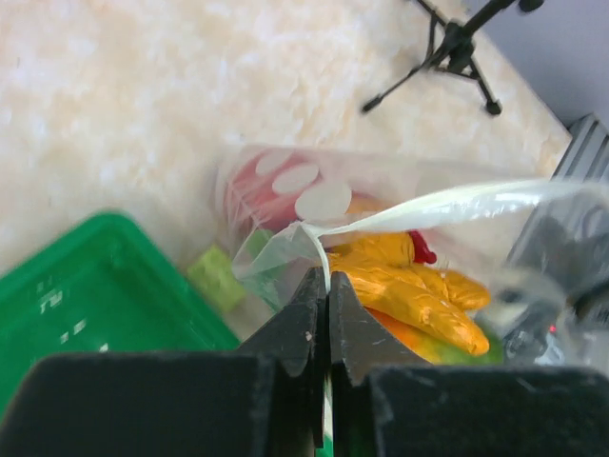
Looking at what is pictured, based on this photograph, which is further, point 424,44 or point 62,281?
point 424,44

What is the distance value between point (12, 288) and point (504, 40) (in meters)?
0.637

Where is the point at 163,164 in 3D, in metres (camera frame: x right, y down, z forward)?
(-0.119, -0.054, 0.354)

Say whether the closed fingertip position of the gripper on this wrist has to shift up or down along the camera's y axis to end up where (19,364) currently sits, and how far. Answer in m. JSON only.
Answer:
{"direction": "down", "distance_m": 0.073}

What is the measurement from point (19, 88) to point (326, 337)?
13.91 inches

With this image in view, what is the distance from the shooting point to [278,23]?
0.428 m

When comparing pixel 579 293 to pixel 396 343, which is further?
pixel 579 293

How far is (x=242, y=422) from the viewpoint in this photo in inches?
1.23

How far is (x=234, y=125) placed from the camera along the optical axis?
0.385 metres

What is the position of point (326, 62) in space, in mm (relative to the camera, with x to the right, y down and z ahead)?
(24, -178, 440)

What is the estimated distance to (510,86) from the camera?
1.785 feet

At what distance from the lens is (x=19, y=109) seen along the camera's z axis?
0.324m

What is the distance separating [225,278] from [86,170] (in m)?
0.139

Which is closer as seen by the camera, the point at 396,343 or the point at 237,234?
the point at 396,343

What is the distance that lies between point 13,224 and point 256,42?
267 millimetres

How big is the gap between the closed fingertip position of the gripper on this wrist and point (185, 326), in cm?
21.4

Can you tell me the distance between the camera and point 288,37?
429 millimetres

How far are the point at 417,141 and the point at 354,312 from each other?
39.7 cm

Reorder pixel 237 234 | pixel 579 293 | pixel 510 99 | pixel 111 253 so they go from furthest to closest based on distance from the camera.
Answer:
pixel 510 99 → pixel 237 234 → pixel 111 253 → pixel 579 293

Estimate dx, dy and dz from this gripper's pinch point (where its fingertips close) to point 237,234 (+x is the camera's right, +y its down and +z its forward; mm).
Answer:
(-64, -14, 200)

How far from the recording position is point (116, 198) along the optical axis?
335mm

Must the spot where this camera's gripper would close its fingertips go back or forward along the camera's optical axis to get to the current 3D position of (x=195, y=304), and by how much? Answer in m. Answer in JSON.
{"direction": "forward", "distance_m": 0.130}

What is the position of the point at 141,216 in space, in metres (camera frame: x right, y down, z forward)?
(-0.131, -0.010, 0.339)

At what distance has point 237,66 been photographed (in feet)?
1.312

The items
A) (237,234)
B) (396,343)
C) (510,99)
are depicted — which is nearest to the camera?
(396,343)

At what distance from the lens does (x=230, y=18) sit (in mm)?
408

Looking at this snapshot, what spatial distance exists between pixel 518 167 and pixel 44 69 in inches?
20.38
